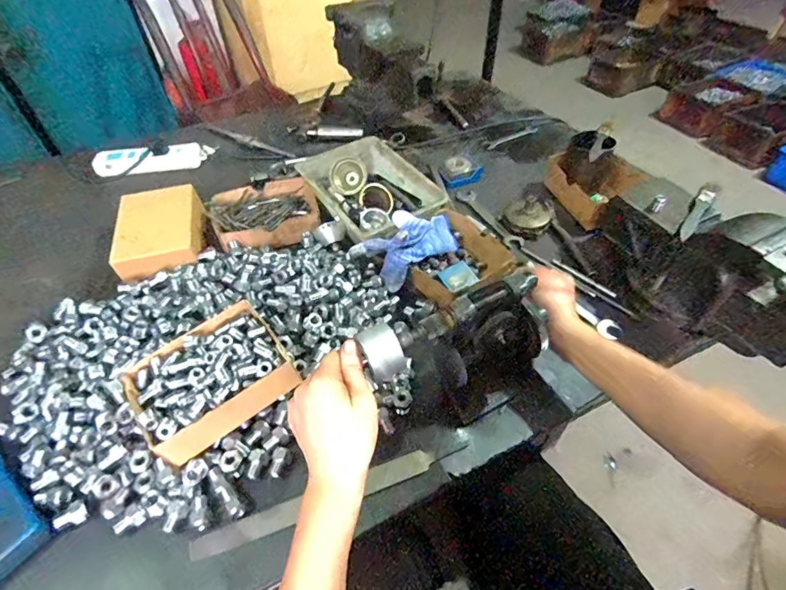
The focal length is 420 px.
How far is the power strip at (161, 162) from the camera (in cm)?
88.0
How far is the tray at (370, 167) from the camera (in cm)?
74.7
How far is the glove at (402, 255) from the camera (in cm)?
63.4
